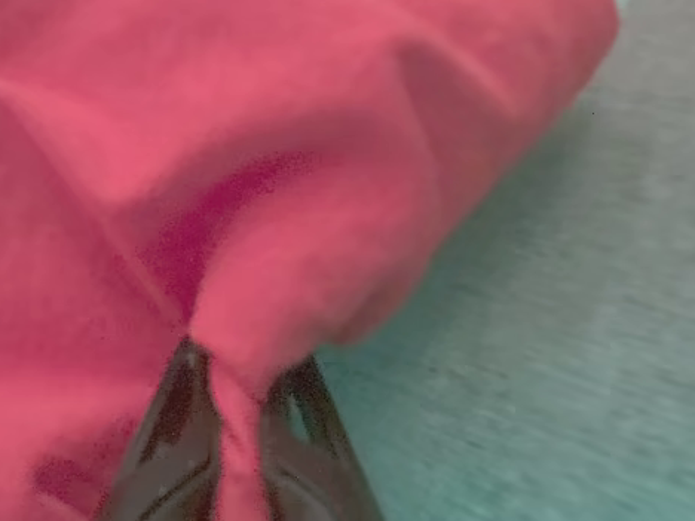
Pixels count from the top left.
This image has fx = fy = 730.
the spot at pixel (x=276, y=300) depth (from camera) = 3.3 inches
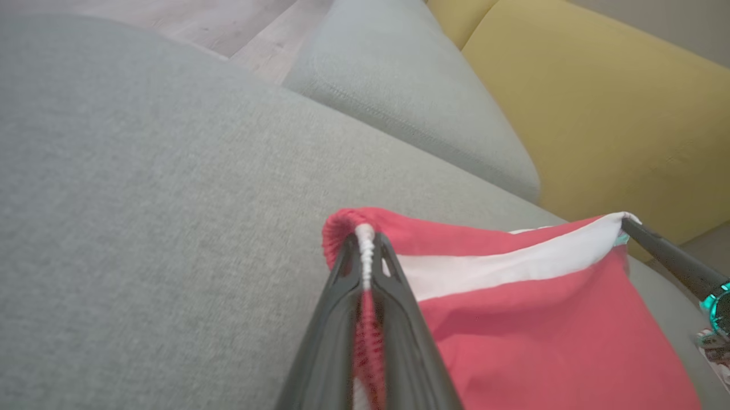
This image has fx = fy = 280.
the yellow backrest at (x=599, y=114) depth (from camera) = 22.8 inches
